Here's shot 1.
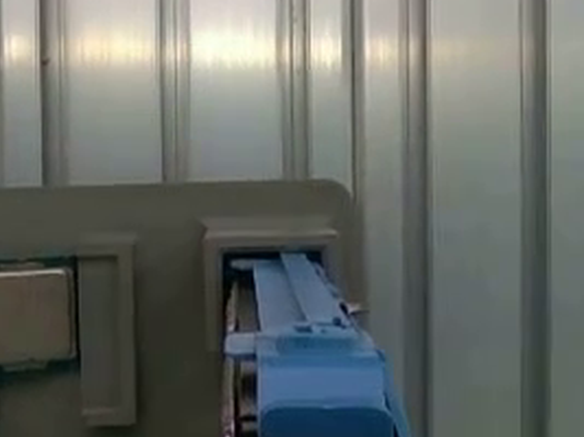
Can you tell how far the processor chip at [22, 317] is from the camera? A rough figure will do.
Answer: About 27 cm from the camera.
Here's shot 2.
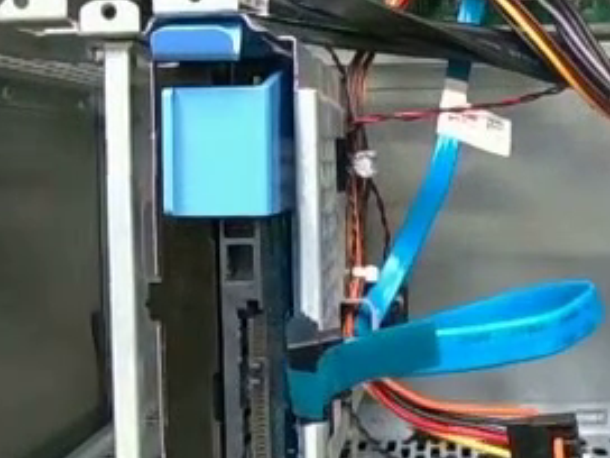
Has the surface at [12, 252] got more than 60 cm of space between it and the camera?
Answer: no
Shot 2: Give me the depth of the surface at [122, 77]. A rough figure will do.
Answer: It's 19 cm away.
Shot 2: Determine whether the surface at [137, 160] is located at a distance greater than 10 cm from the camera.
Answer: yes
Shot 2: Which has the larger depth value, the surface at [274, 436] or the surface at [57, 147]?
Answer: The surface at [57, 147] is the more distant one.
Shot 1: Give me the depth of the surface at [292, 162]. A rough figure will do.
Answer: I'd estimate 29 cm.
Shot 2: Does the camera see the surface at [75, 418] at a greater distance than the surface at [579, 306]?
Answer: yes
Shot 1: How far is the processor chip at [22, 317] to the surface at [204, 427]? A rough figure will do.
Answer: 7 cm or so.
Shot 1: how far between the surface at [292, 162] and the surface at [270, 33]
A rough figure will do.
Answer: I'd say 4 cm.
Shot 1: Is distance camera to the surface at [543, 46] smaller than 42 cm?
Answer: yes
